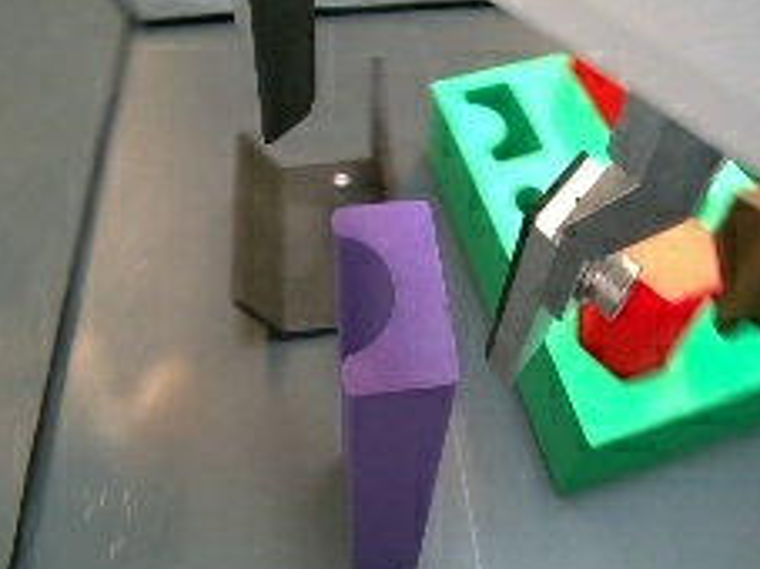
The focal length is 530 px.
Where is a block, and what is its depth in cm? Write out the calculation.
Pixel: (396, 336)
Edges: (344, 395), (454, 390)
Size in the image = sqrt((454 - 344)**2 + (395 - 390)**2) = 110 px
Actual size ~ 3.4 cm
Depth = focal length * actual size / size in the image = 530 * 3.4 / 110 = 16.4 cm
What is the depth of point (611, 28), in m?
0.065
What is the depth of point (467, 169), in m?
0.350
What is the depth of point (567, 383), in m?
0.272
